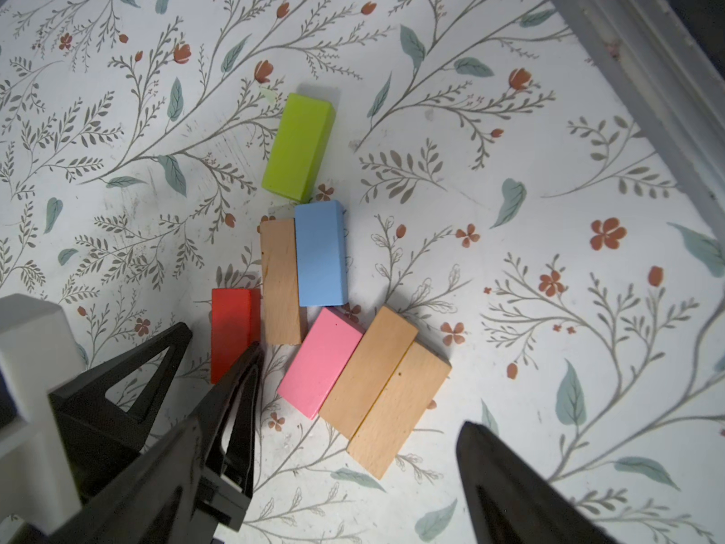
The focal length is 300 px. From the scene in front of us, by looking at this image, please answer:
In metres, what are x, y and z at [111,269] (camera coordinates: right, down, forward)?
(-0.206, -0.001, 0.230)

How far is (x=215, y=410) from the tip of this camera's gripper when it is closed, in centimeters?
8.1

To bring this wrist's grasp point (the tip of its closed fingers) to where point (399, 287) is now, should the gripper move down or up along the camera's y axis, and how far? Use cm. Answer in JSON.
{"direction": "up", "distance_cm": 4.0}

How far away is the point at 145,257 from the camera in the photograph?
22.5cm

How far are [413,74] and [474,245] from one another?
10.6 centimetres

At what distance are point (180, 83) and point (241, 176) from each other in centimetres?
9.0

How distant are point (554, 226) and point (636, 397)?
0.091 m

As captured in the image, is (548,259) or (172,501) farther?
(548,259)

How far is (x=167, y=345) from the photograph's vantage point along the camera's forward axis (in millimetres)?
196

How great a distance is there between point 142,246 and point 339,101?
0.599 feet

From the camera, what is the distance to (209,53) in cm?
21.8

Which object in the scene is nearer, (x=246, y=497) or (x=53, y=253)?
(x=246, y=497)

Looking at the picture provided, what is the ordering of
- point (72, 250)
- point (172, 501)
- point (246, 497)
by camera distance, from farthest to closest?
1. point (72, 250)
2. point (246, 497)
3. point (172, 501)

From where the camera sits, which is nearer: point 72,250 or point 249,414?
point 249,414

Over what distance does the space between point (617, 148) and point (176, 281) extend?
29.0 centimetres

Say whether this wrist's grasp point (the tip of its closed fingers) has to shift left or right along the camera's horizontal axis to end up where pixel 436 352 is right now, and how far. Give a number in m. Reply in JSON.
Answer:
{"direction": "right", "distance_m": 0.052}

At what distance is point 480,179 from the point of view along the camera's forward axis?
0.187 m

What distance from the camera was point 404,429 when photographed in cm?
17.7

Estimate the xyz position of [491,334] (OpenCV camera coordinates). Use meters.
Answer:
(0.073, 0.033, 0.185)

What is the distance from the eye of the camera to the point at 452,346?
0.616 feet

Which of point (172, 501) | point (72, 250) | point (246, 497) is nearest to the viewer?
point (172, 501)

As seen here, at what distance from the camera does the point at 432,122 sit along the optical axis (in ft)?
0.629

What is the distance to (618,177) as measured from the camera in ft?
0.578

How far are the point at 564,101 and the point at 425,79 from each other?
0.078 metres

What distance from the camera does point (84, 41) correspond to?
9.37 inches

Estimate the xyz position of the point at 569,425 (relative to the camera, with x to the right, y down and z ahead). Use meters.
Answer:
(0.110, 0.078, 0.178)

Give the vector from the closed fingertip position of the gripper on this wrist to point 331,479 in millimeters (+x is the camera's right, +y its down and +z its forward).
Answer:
(-12, 76, 102)
